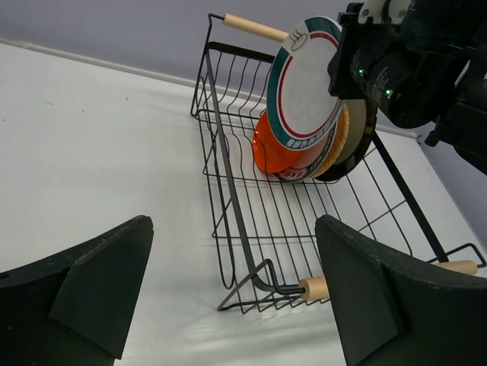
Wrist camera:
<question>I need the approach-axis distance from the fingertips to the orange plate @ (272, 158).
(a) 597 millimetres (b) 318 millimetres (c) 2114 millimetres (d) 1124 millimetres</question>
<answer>(b)</answer>
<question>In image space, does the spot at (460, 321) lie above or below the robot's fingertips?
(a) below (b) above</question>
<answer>(a)</answer>
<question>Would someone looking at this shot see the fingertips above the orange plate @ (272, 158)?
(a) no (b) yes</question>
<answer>(a)</answer>
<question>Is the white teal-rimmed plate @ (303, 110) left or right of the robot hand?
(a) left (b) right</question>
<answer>(b)</answer>
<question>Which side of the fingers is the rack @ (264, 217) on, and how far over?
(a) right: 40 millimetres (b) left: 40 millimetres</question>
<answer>(a)</answer>
